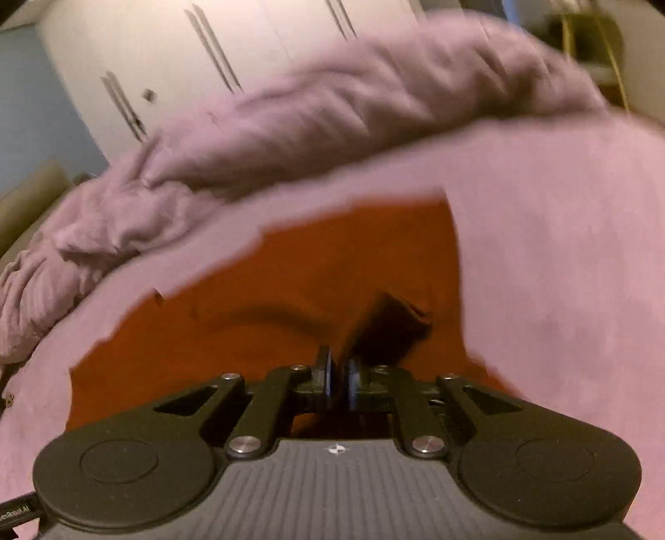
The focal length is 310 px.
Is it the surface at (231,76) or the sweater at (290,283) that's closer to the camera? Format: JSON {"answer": "sweater at (290,283)"}
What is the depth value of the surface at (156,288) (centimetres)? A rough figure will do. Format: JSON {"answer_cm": 40}
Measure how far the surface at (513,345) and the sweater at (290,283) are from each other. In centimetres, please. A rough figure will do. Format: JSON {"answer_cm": 17}
